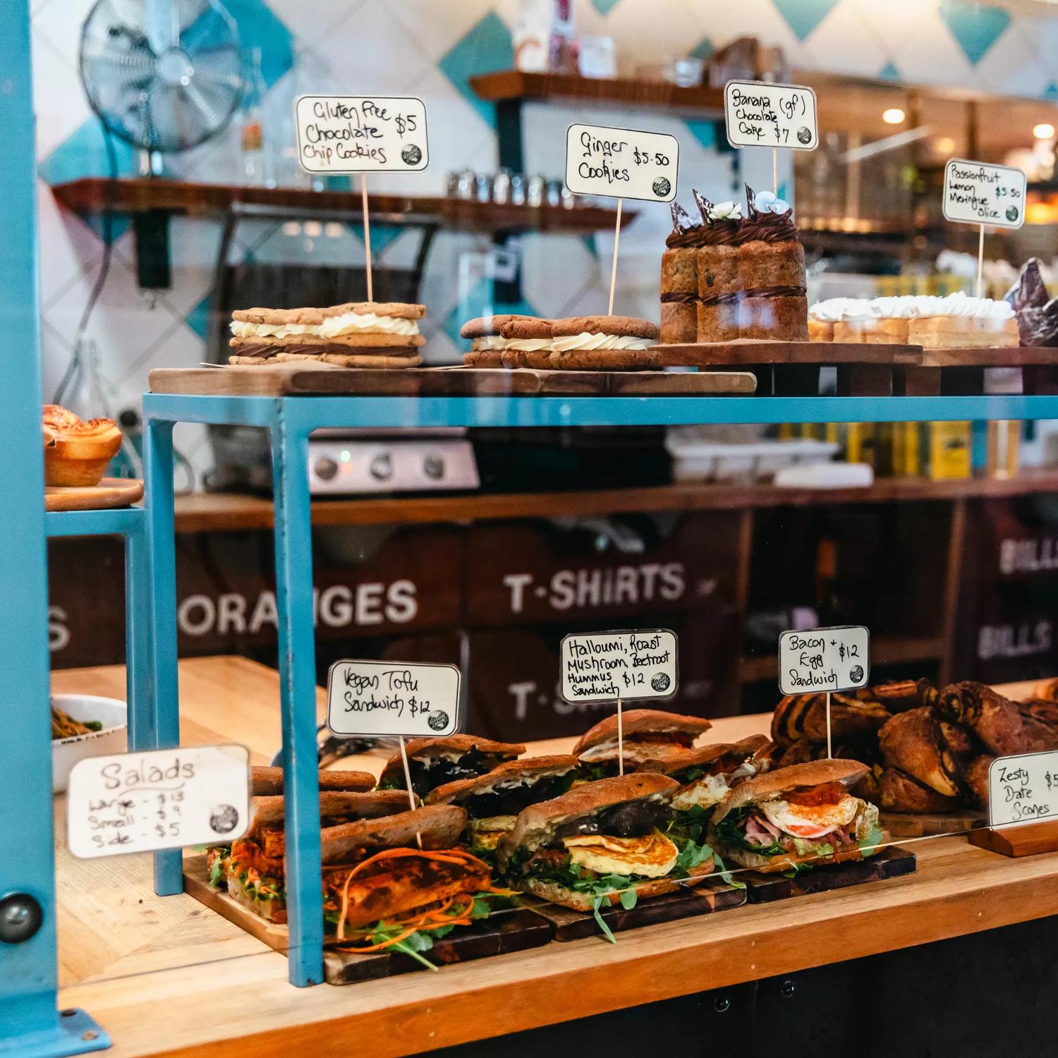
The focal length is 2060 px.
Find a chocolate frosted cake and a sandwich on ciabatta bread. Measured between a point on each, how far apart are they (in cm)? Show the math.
Chocolate frosted cake: at (771, 272), depth: about 157.3 cm
Sandwich on ciabatta bread: at (601, 844), depth: about 141.0 cm
Gap in the image plane: about 43.4 cm
Depth gap = 157.3 - 141.0 = 16.3 cm
Total distance = sqrt(gap in the image plane^2 + depth gap^2) = sqrt(43.4^2 + 16.3^2) = 46.4 cm
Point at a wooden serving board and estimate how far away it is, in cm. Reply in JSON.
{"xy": [442, 380], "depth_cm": 135.3}
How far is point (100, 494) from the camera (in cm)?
143.5
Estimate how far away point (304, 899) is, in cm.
130.7
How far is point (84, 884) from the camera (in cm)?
145.7
